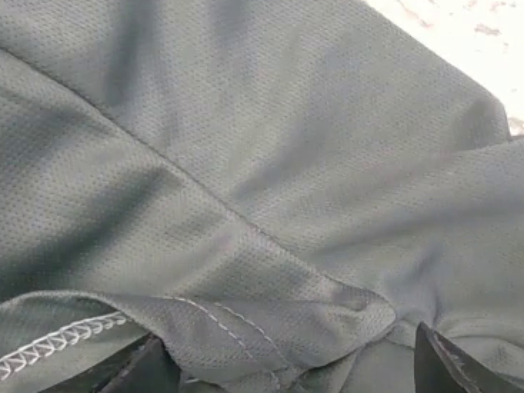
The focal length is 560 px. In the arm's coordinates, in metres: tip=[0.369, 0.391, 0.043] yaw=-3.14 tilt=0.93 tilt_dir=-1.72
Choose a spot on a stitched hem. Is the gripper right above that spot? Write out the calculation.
Stitched hem: pixel (260, 340)
Where the gripper would land: (291, 340)
Gap right in the image ≈ -0.009 m
Gap up in the image ≈ 0.000 m
Image right, in the arm's axes = (cos(yaw), sin(yaw)) = (cos(-3.14), sin(-3.14)) = (-1.000, -0.002)
Image up, in the arm's axes = (-sin(yaw), cos(yaw)) = (0.002, -1.000)
Move = gap right × image right + gap up × image up = -0.009 × (-1.000, -0.002) + 0.000 × (0.002, -1.000) = (0.009, 0.000) m
Goal = tip + move = (0.369, 0.391) + (0.009, 0.000) = (0.378, 0.391) m
Length of the move = √(0.009² + 0.000²) = 0.009 m
Lined up (within 0.02 m)? 0.009 < 0.02, so yes
